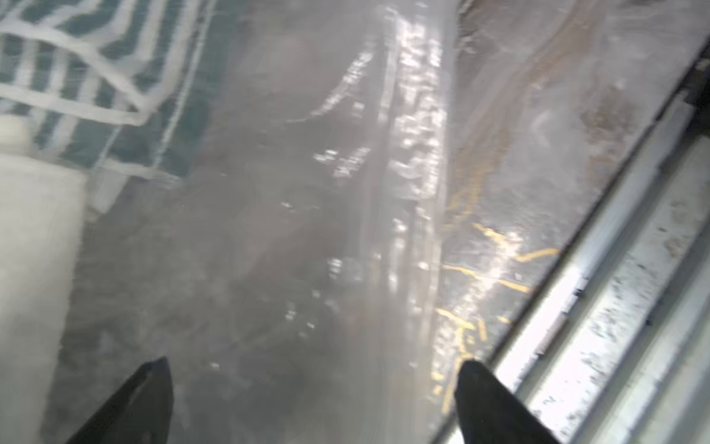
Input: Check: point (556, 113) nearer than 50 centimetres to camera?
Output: Yes
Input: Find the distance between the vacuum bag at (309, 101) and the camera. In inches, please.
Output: Close to 7.7 inches.
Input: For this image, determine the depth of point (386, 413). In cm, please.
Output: Roughly 18.9 centimetres from the viewpoint.
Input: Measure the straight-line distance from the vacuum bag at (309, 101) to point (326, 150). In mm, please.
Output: Estimated: 26 millimetres.
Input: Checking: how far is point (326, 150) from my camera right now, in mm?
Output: Somewhere near 196 millimetres.
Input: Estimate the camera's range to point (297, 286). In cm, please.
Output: About 19.0 centimetres.
